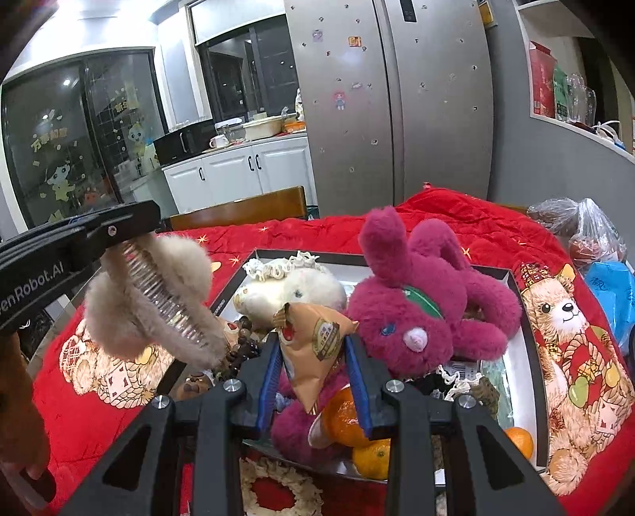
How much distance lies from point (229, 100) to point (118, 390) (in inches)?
89.07

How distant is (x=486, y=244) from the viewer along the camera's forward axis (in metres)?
0.289

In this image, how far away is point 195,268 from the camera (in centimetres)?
14.5

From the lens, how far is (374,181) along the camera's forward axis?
1079 mm

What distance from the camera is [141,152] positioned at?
58.86 inches

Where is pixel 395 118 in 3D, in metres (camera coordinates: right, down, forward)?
(0.362, -0.678, 0.862)

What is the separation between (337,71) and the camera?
0.765m

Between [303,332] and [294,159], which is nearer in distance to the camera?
[303,332]

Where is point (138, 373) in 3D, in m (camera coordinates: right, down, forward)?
(-0.206, 0.117, 0.217)

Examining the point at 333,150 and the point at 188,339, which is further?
the point at 333,150

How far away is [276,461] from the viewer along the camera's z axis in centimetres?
13.1

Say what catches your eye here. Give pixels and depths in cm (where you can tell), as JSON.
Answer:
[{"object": "magenta plush rabbit", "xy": [417, 302], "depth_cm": 14.5}, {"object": "tray", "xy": [528, 341]}, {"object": "tan snack packet", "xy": [314, 341], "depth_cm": 10.2}, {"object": "red blanket", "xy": [476, 230], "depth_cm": 32.2}]

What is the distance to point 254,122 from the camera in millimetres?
1422

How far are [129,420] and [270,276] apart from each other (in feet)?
0.738

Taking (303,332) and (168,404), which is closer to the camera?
(168,404)

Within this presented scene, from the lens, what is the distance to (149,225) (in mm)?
113

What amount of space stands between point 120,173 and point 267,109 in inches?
55.23

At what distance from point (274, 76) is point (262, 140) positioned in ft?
2.230
